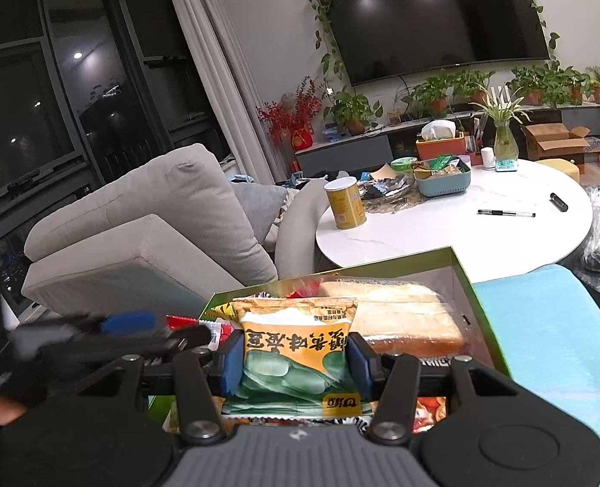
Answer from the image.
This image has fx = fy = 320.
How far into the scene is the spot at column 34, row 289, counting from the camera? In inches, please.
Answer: 20.8
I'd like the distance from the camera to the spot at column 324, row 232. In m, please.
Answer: 0.860
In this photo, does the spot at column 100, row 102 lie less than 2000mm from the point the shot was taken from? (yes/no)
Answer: yes
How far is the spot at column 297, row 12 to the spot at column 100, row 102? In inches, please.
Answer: 61.0
